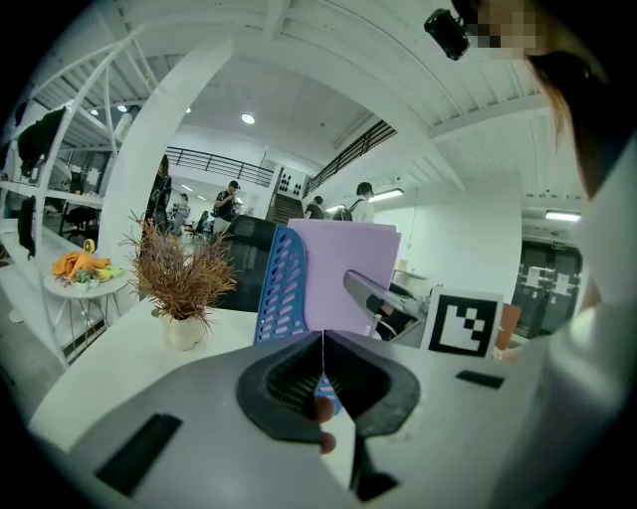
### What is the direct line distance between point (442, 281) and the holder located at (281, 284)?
2.74 m

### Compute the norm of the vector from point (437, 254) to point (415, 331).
2.85 m

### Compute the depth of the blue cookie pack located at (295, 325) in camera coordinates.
blue cookie pack not found

